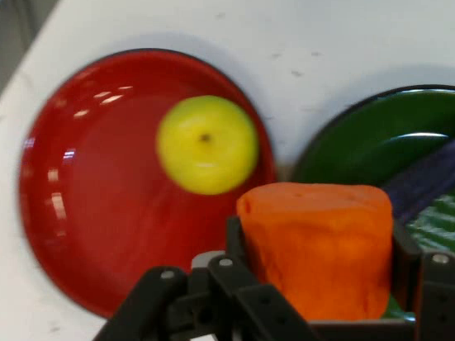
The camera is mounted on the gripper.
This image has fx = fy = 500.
From this photo, how wide is the yellow-green fruit? Use centimeters. Tell me briefly.
Answer: Something like 8.5 centimeters.
Measure how far the red plate at (95, 220) and the purple eggplant at (443, 172) are from each other. Use centimeters. Tell me briefly.
Answer: About 30.3 centimeters.
Now determine: the red plate at (95, 220) or the yellow-green fruit, which is farther from the camera? Answer in a sentence.
Answer: The red plate is deeper.
What's the distance from my viewpoint to the purple eggplant? Use centimeters. Answer in a sentence.
Answer: The camera is 37.1 centimeters from the purple eggplant.
